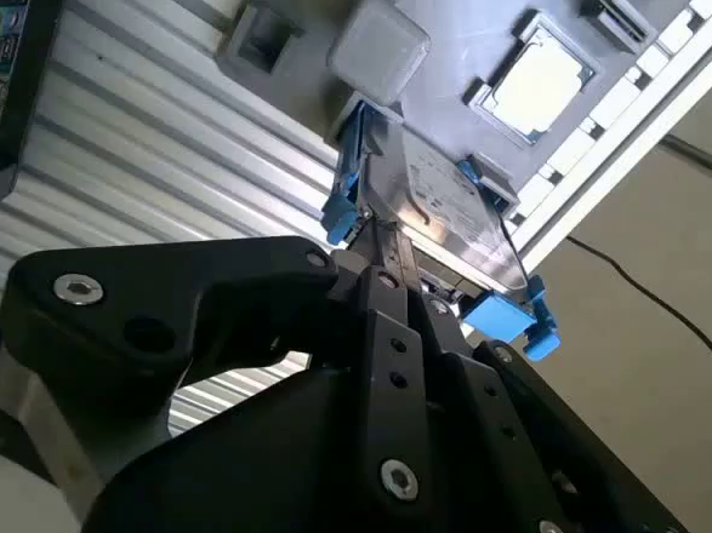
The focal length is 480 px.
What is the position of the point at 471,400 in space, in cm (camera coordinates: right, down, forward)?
(2.1, 2.5, 8.8)

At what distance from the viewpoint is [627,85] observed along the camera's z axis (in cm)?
30.3

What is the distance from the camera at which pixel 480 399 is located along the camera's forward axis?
0.293ft

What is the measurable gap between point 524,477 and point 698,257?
1532 mm

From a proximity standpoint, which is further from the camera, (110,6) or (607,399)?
(607,399)

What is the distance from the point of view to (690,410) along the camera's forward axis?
1.64 metres

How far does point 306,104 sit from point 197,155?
0.09m

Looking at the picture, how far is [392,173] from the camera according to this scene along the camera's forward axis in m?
0.23

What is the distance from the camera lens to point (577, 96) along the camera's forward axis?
0.30 m

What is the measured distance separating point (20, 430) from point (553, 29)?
309 millimetres

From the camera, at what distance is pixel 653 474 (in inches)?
73.08

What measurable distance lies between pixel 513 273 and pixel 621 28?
6.51 inches

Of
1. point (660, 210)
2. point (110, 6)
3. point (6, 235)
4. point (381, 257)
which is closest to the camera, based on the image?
point (381, 257)

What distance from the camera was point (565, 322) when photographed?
1.43 metres

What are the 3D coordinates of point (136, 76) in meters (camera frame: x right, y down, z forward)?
(-0.140, -0.121, 0.307)

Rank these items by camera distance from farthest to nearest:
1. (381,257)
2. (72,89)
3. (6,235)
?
1. (6,235)
2. (72,89)
3. (381,257)

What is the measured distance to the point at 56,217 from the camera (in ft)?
1.19

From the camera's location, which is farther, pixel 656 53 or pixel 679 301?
pixel 679 301

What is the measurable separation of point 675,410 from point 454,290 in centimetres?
186.4

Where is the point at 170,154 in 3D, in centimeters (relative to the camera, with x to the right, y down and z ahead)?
(-12.9, -7.8, 33.5)

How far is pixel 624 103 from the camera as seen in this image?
0.31 m

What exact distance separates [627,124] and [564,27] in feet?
0.28

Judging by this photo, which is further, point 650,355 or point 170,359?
point 650,355
